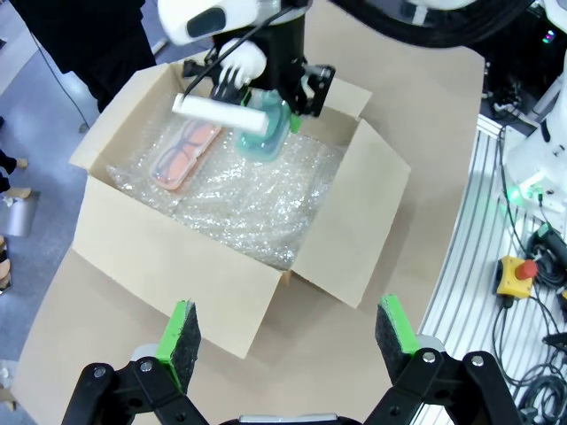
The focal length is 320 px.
What distance separates the surface at column 411, row 240 from the camera?
Around 19.3 inches.
Which one is deeper in the image, the surface at column 20, row 173 or the surface at column 108, row 124?
The surface at column 20, row 173.
Determine whether the surface at column 353, row 234 is positioned at a distance of less than 30 inches from the camera. Yes or no?
Yes.
From this vantage point, how far off is the surface at column 120, row 264?
Around 17.0 inches.
